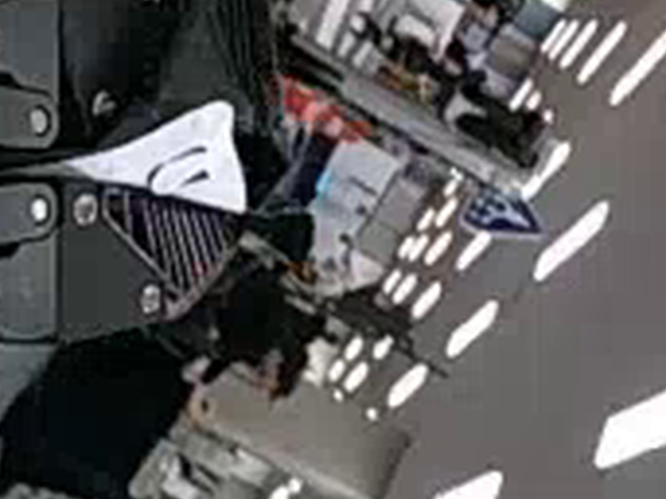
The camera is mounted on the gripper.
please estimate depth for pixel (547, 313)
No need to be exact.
about 6.0 metres
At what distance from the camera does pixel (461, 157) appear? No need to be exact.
about 3.4 metres
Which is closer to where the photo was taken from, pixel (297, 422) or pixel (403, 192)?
pixel (297, 422)
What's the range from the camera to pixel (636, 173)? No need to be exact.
about 5.8 metres
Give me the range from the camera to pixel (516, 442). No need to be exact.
about 5.2 metres
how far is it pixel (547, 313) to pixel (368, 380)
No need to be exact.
about 3.0 metres
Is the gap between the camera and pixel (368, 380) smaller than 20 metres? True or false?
true
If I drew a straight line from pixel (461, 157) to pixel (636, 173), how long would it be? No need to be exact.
about 2.9 metres
